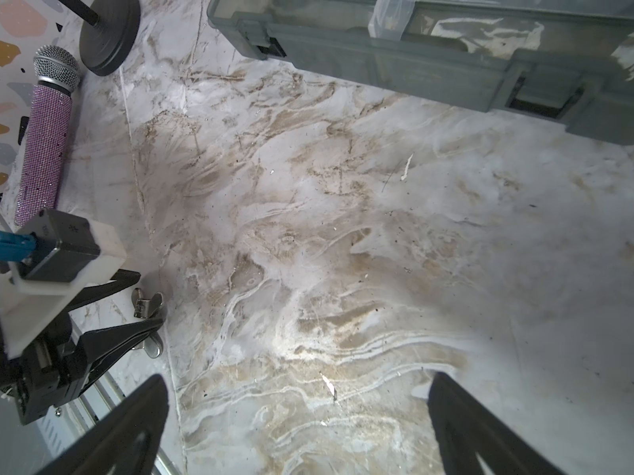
Should the TCP slide left or right to align with the smoky-grey organizer box seen at x=585, y=70?
A: left
B: right
=> B: right
distance camera the smoky-grey organizer box seen at x=585, y=70
A: 216 mm
B: 60 mm
C: 114 mm
=> C: 114 mm
